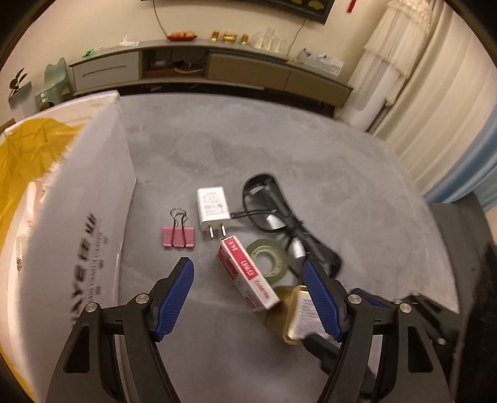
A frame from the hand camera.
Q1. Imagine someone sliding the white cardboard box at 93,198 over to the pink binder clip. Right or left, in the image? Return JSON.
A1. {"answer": "right"}

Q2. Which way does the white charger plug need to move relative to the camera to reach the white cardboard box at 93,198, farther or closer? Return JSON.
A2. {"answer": "closer"}

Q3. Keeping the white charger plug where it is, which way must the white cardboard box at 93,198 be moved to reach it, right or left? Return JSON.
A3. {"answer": "right"}

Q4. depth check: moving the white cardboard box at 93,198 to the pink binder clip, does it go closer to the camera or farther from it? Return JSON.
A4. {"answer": "farther"}

